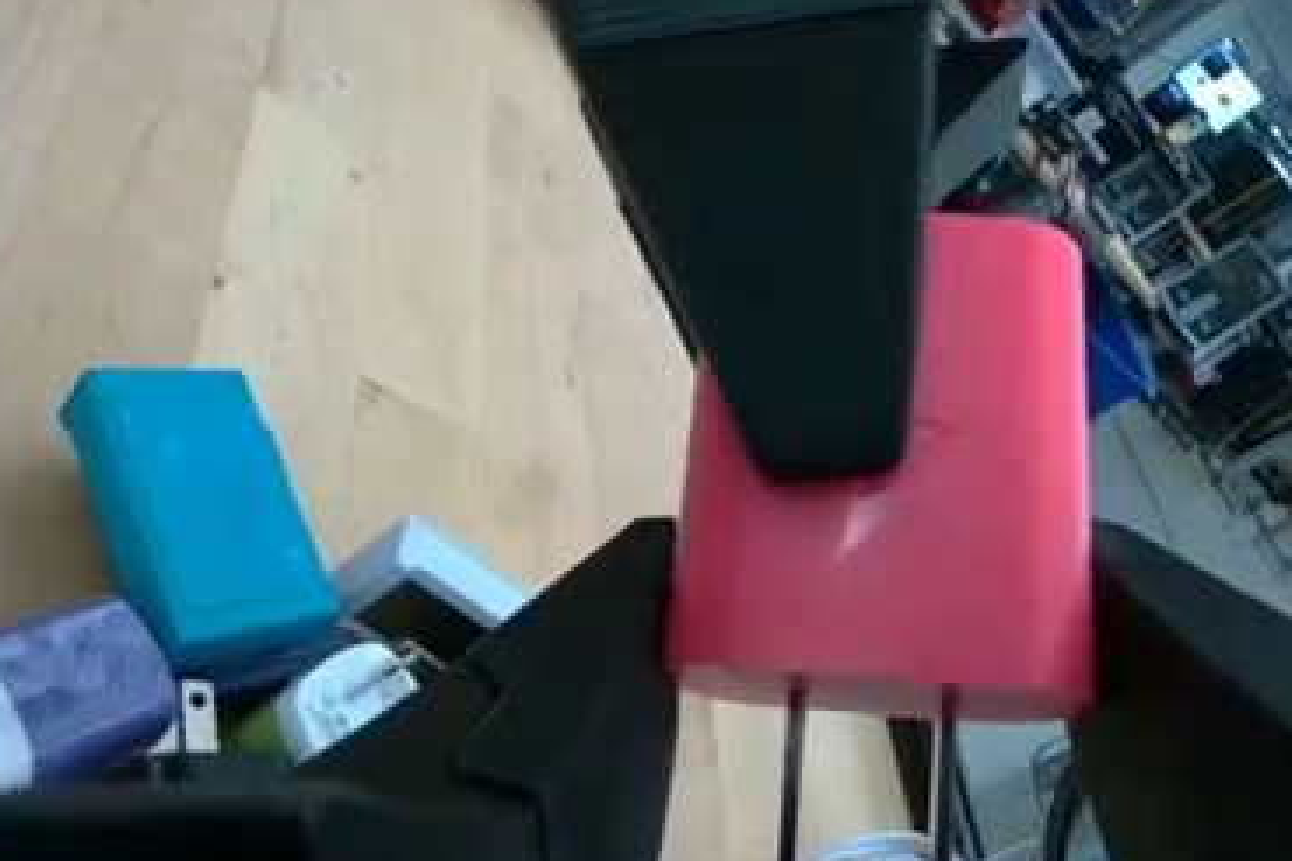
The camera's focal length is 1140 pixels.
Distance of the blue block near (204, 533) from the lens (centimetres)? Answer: 21.8 centimetres
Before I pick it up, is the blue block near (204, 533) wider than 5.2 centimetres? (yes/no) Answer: no
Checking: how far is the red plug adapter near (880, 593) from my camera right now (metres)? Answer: 0.077 metres
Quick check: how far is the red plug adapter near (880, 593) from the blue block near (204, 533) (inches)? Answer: 7.2 inches
